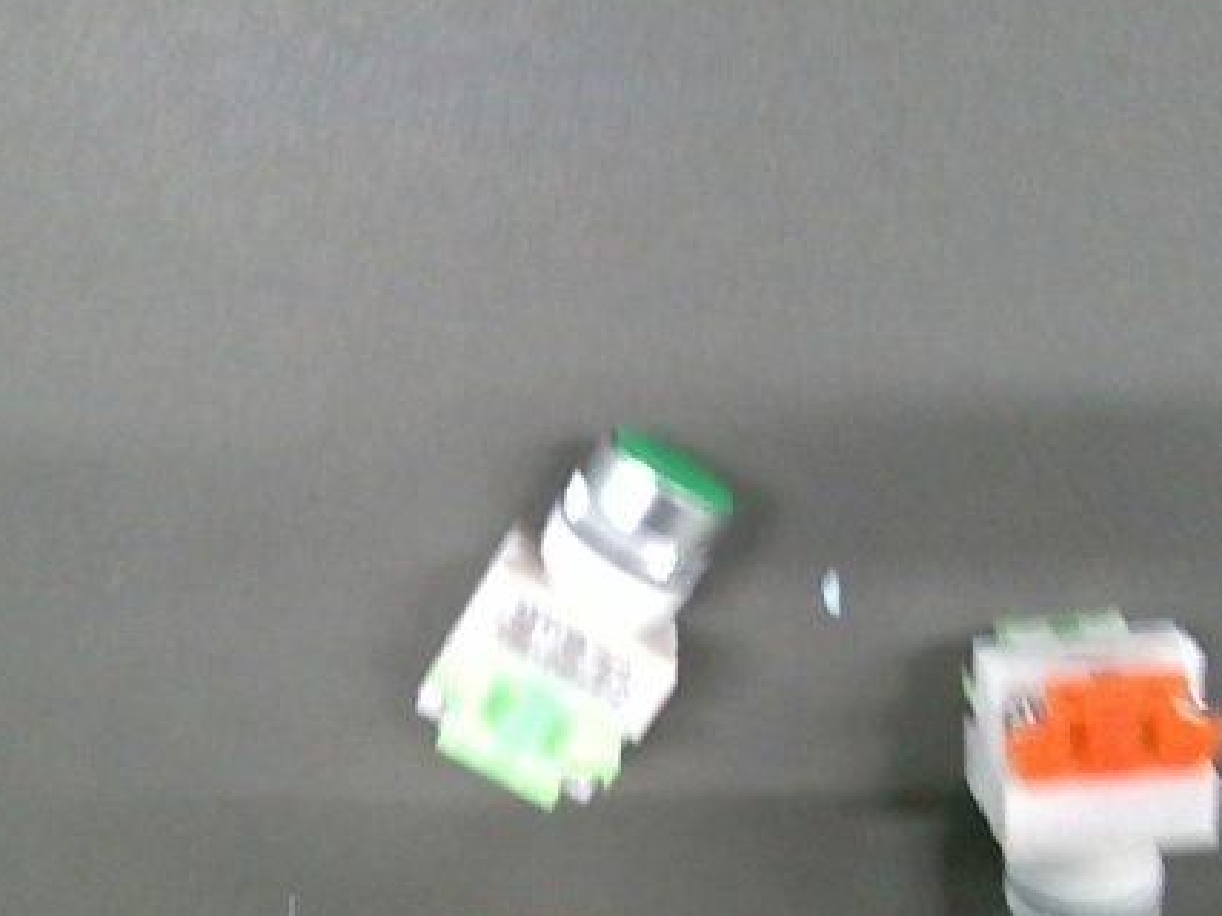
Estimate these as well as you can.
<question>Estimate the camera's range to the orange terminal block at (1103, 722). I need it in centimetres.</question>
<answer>~19 centimetres</answer>
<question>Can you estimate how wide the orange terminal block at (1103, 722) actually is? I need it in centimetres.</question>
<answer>~2 centimetres</answer>
